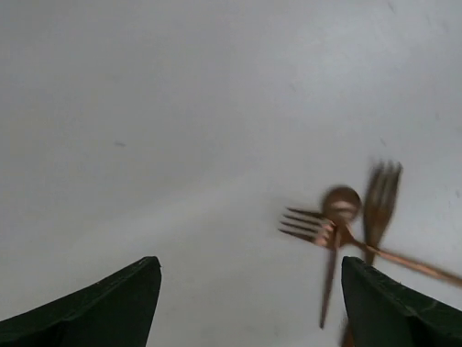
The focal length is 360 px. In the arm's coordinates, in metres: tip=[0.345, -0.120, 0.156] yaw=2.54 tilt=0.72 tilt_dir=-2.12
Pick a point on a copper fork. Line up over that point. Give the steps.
Copper fork: at (315, 231)
Where the gripper would land: (262, 215)
Error right in the picture ~ 0.043 m
Error up in the picture ~ -0.013 m
Picture right, in the arm's axes = (cos(yaw), sin(yaw)) = (cos(2.54), sin(2.54)) = (-0.824, 0.566)
Picture up, in the arm's axes = (-sin(yaw), cos(yaw)) = (-0.566, -0.824)
Move = error right * picture right + error up * picture up = 0.043 * (-0.824, 0.566) + (-0.013) * (-0.566, -0.824) = (-0.028, 0.035) m
Target = tip + move = (0.345, -0.120) + (-0.028, 0.035) = (0.317, -0.085) m
Length of the move = sqrt((-0.028)**2 + 0.035**2) = 0.045 m
Already lined up (within 0.02 m)? 0.045 >= 0.02, so no
